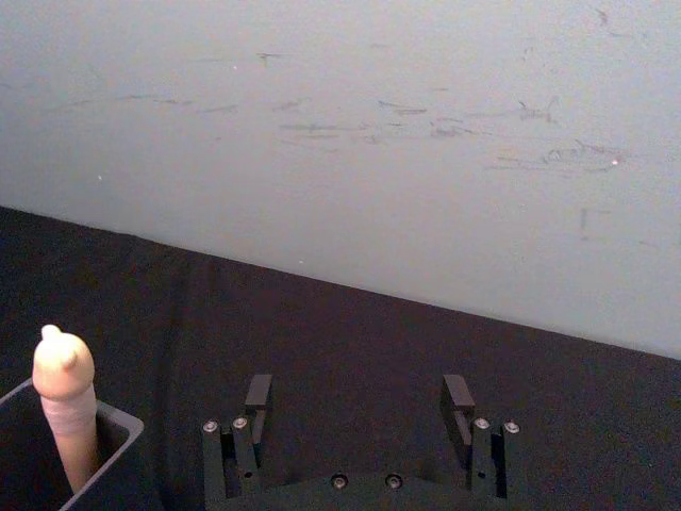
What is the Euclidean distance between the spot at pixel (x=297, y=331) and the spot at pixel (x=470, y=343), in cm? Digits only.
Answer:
15.0
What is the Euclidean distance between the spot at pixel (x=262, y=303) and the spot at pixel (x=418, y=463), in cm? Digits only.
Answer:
20.8
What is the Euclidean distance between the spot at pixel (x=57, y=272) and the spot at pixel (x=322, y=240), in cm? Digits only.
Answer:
30.9
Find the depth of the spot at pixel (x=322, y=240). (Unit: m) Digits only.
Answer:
0.430
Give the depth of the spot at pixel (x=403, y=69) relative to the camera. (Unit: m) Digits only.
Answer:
0.318
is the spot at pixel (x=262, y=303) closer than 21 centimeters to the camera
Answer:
no
